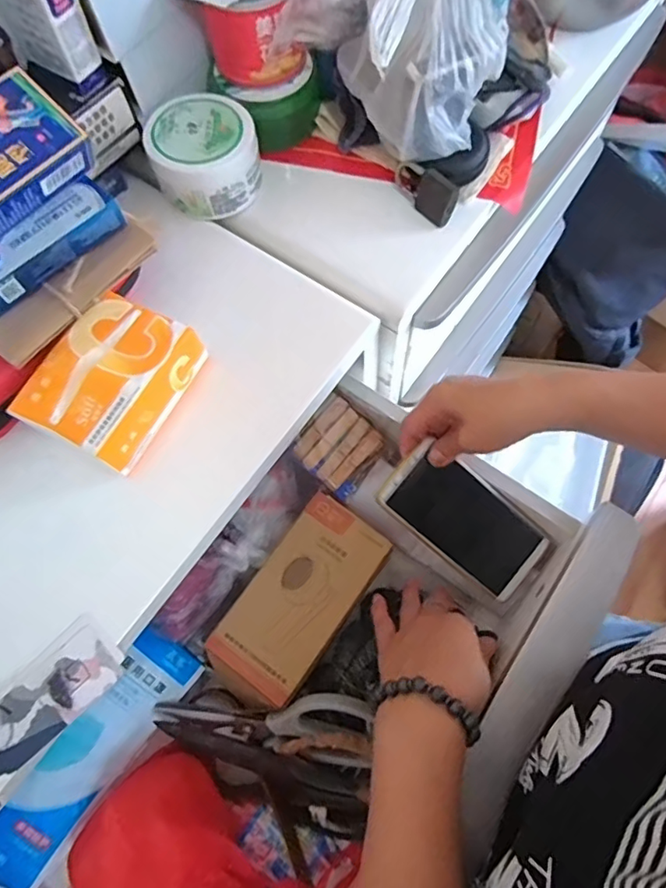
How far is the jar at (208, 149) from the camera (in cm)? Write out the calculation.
Opposite edges: (207, 92), (206, 220)
True size: about 11.6 cm
Apparent size = sqrt((207 - 206)^2 + (220 - 92)^2) = 128 px
Focal length: about 540 px
Depth = focal length * true size / apparent size = 540 * 11.6 / 128 = 48.9 cm
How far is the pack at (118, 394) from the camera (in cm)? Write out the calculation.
Opposite edges: (156, 312), (68, 441)
True size: about 11.7 cm
Apparent size = sqrt((156 - 68)^2 + (441 - 312)^2) = 156 px
Depth = focal length * true size / apparent size = 540 * 11.7 / 156 = 40.5 cm
